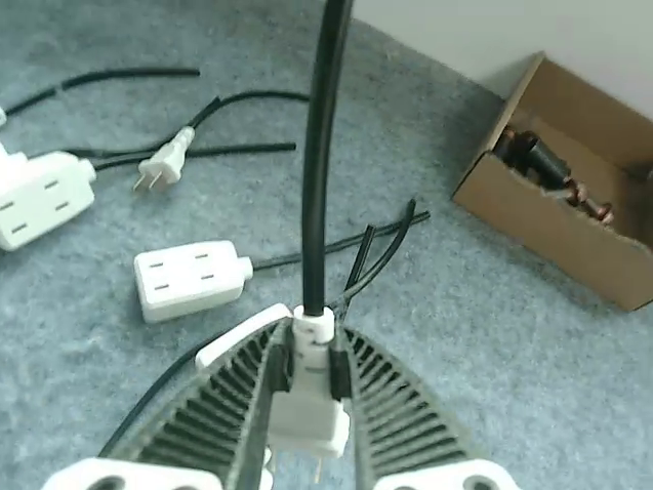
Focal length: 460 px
(1) Tell me how far into the scene the white two-prong plug @ (307, 419) sits, measured from the camera. Use centimeters.
Solution: 12.1 cm
(2) distance camera point (454, 338)
Use centimeters.
Solution: 27.2 cm
(3) What's the depth of point (421, 403) in this frame, in centimeters?
Solution: 8.7 cm
(4) Estimate the distance from the camera to point (124, 318). Use centimeters.
Solution: 23.0 cm
(5) So how far away from us is point (367, 308) in this picture, in centimeters?
Solution: 26.8 cm
